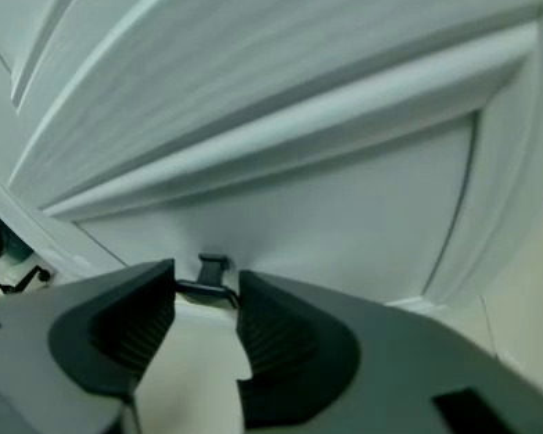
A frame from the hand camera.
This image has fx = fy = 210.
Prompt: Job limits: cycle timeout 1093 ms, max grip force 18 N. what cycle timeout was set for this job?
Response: The cycle timeout is 1093 ms.

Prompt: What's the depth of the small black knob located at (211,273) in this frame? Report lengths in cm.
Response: around 10.7 cm

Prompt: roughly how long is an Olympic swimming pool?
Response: 50 metres

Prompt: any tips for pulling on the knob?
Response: Grip it firmly, pull slowly and steadily.

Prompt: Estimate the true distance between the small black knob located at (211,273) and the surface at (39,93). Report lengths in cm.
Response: around 13.6 cm

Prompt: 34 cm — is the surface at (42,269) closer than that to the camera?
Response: nope

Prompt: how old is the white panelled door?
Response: Can't tell from the photo.

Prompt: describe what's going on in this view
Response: Two gripper fingers with black ribbed pads are positioned around a small dark knob on a white panelled surface, likely a cabinet door or drawer. The floor below is pale, and some dark items are partly visible at the left edge.

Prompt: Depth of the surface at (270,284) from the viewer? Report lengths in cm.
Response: around 8.6 cm

